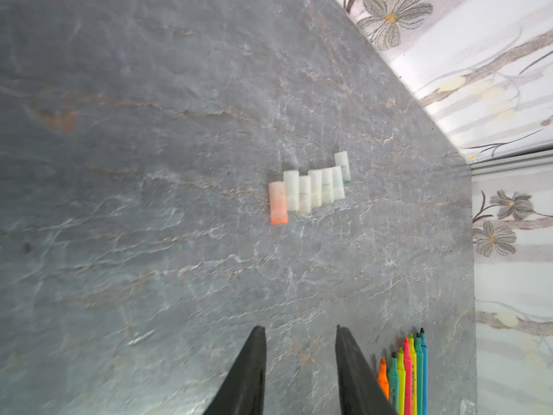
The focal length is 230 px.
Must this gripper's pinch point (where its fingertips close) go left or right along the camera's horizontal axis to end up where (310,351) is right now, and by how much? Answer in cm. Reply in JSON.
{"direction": "right", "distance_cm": 2.6}

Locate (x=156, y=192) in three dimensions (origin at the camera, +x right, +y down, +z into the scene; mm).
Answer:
(-80, -10, 168)

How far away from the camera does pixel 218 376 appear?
18.3 centimetres

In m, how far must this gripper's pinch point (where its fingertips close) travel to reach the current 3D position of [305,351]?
0.162

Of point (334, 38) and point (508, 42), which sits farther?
point (508, 42)

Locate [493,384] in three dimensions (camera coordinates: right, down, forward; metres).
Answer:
(0.586, 0.448, 0.565)

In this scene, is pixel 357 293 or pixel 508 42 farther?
pixel 508 42

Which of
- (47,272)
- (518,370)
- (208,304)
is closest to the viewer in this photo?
(47,272)

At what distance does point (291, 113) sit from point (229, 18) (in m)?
0.093

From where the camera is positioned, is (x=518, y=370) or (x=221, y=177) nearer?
(x=221, y=177)

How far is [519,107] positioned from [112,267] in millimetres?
751

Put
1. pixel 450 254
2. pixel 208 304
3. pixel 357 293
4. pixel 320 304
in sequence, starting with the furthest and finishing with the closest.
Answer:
1. pixel 450 254
2. pixel 357 293
3. pixel 320 304
4. pixel 208 304

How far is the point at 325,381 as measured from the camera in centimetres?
24.3

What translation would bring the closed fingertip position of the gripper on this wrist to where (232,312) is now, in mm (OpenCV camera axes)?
(-44, 29, 98)

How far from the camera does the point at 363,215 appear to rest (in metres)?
0.302

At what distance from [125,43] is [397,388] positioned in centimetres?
44.0

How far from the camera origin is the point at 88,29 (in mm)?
155

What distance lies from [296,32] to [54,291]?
288 millimetres

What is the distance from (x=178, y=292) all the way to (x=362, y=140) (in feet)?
0.906

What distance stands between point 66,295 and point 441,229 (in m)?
0.565

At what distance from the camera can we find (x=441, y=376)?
0.408 m

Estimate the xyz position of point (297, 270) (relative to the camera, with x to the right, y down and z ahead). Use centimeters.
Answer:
(2.2, 5.9, 23.2)

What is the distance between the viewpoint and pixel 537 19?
30.4cm

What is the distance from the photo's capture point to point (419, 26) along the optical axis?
347 millimetres

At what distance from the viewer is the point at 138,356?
0.157m

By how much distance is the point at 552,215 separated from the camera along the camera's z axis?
0.529 metres

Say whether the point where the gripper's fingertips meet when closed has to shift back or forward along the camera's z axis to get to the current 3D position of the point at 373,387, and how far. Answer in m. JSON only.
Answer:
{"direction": "back", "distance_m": 0.032}
